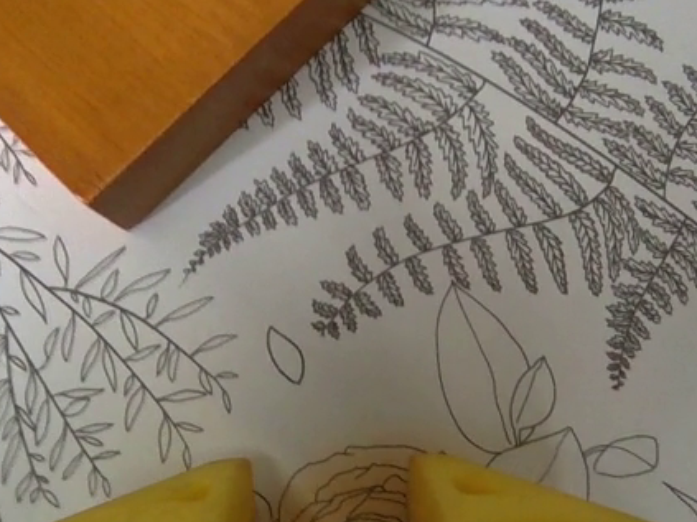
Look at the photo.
Question: So how far away from us is the spot at (109, 13) in this picture (mm)?
Answer: 90

Question: I'm trying to figure out how much farther back the spot at (376, 20) is than the spot at (9, 101). Any idea (mm)?
Answer: 20

Question: Find the distance between the spot at (564, 167) and the camera. [mm]
Answer: 104

Question: How far away from the viewer does the spot at (488, 264) sit (mm)?
Answer: 102

Question: What's the range from the camera to the spot at (313, 432) (mm)?
Answer: 98

Question: Under 200 millimetres from the camera, the spot at (493, 15)?
Answer: Yes.

